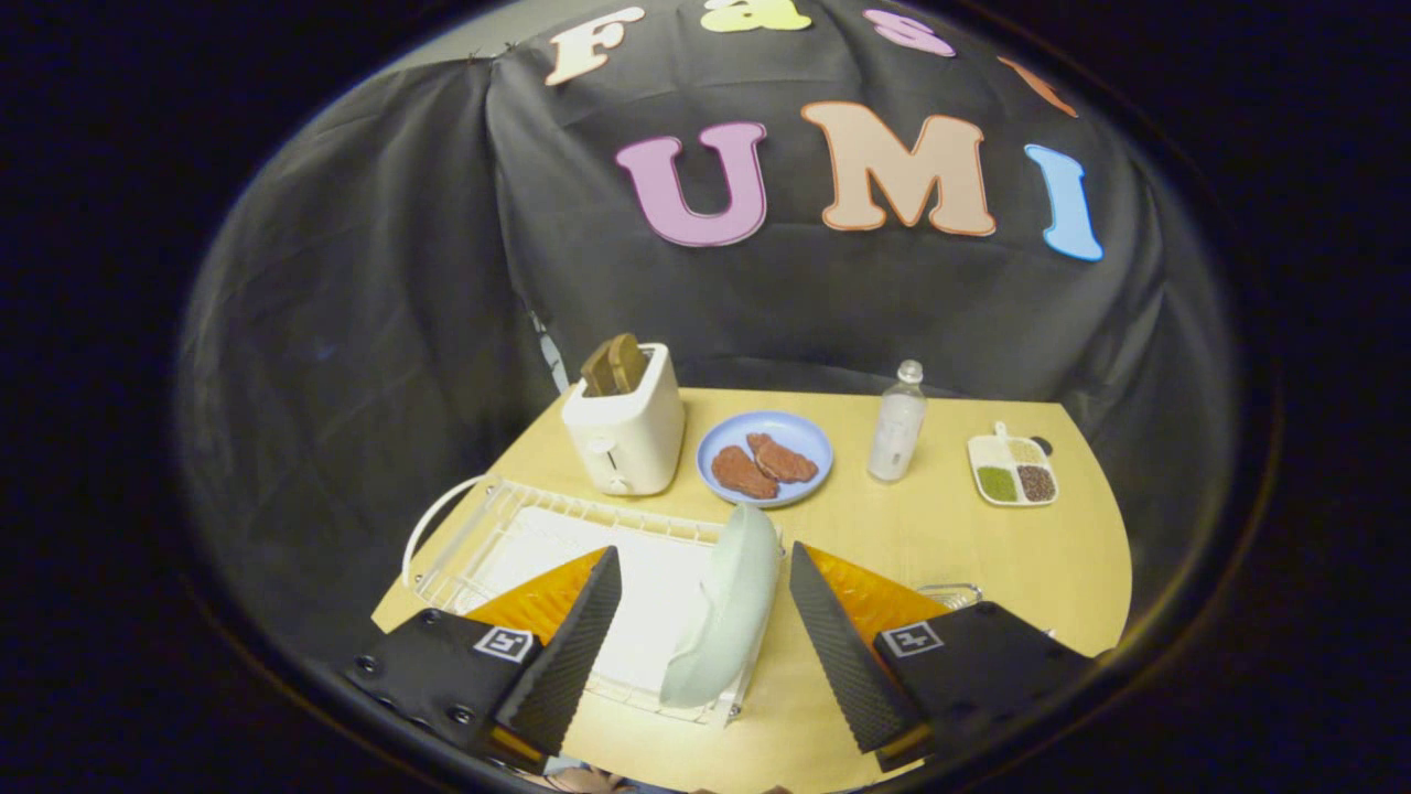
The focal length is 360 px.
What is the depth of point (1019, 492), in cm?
36.5
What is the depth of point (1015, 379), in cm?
57.2
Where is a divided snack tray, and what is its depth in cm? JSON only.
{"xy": [1016, 483], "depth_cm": 37.8}
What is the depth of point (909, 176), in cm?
43.1
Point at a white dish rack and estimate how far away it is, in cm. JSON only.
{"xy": [541, 527], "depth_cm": 44.6}
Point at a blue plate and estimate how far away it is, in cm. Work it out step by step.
Position in the image: (790, 428)
Edge pixels: (696, 459), (832, 459)
Apparent size = 832 - 696 = 136 px
Physical size: about 20.2 cm
Depth = focal length * physical size / apparent size = 360 * 20.2 / 136 = 53.5 cm
